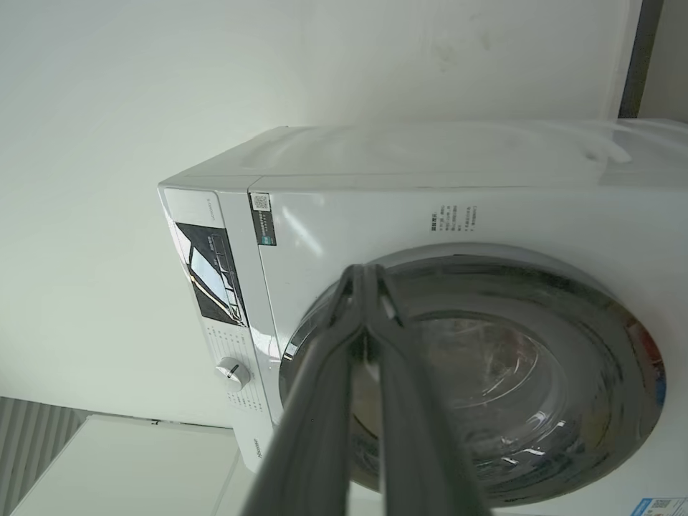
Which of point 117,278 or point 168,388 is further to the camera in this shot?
point 168,388

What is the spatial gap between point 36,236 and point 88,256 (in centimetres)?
20.8

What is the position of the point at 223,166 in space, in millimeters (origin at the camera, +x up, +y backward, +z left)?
(129, -505, 170)

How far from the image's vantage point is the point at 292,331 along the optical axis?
0.49 meters

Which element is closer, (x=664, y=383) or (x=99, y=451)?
(x=664, y=383)

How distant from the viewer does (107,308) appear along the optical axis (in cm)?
142.2

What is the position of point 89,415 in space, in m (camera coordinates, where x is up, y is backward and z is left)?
(-0.814, -1.851, 1.318)

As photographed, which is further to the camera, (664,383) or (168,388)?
(168,388)

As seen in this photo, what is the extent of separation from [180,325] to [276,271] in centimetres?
113.1

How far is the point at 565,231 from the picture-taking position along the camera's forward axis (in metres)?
0.36

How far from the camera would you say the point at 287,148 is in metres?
0.61

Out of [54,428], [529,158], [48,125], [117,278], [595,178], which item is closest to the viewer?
[595,178]

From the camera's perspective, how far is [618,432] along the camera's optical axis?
1.421 ft

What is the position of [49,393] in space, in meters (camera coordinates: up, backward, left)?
(-0.681, -1.800, 1.483)

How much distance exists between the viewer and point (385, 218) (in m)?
0.39

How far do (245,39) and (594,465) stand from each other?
1.11 meters

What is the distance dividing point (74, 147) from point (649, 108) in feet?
5.15

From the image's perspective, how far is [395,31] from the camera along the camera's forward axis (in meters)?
0.82

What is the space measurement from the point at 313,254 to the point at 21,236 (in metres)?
1.47

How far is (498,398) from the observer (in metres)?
0.56

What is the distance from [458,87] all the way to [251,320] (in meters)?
0.74

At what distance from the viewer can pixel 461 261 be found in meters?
0.35

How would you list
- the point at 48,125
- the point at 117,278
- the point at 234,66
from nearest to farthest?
the point at 234,66
the point at 48,125
the point at 117,278
